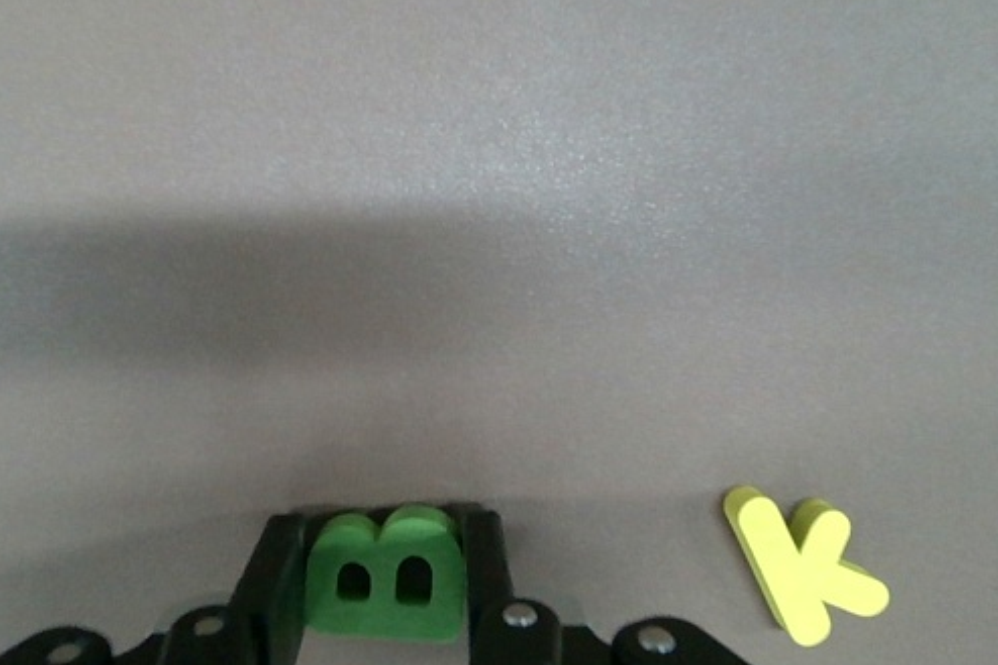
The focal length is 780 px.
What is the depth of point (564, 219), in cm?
15.7
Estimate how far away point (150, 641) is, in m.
0.123
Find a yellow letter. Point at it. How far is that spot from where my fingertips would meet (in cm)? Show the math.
Where the fingertips would meet: pixel (382, 554), depth ≈ 16.4 cm
Yellow letter: pixel (805, 566), depth ≈ 15.5 cm
Forward = object depth - fingertip depth = 15.5 - 16.4 = -0.9 cm
Right of the fingertips ≈ 8.5 cm
Down from the fingertips ≈ 0.0 cm
Distance = sqrt(forward^2 + right^2 + down^2) = sqrt((-0.9)^2 + 8.5^2 + 0.0^2) = 8.5 cm
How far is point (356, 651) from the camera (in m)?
0.159
